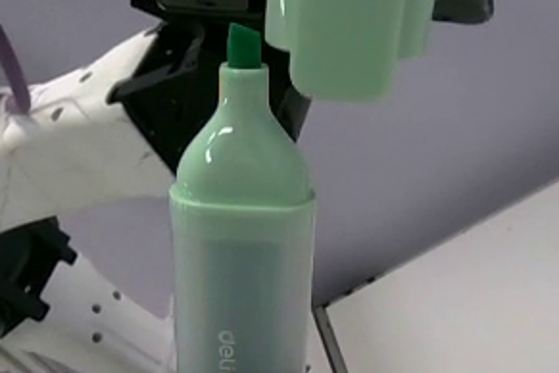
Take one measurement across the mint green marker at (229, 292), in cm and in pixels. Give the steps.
True size ~ 2.3 cm
Edges: (175, 292), (310, 292)
Size in pixels = 310 - 175 = 135 px
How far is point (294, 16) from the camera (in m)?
0.101
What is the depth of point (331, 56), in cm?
10.2
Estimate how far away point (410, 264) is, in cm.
82.6
